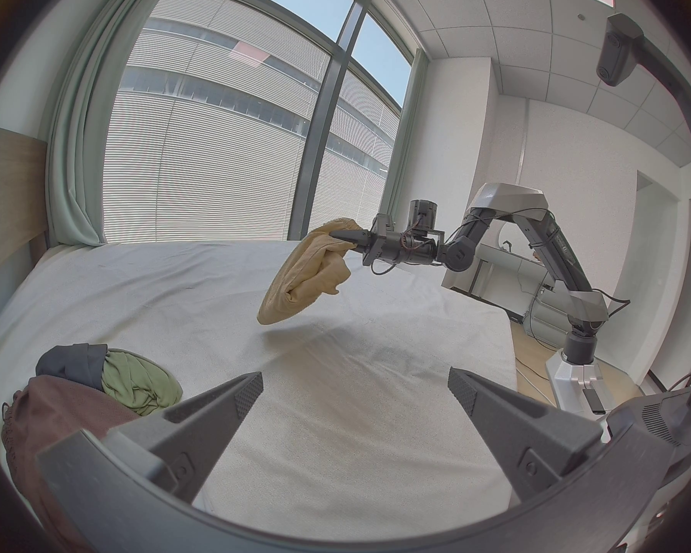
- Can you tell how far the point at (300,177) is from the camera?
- 1.442 m.
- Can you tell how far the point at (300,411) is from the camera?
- 0.277 m.
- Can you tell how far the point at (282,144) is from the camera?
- 1.231 m.
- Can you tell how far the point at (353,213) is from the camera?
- 1.919 m.
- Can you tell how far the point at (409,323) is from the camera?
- 0.620 m.
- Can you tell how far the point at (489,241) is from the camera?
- 2.103 m.
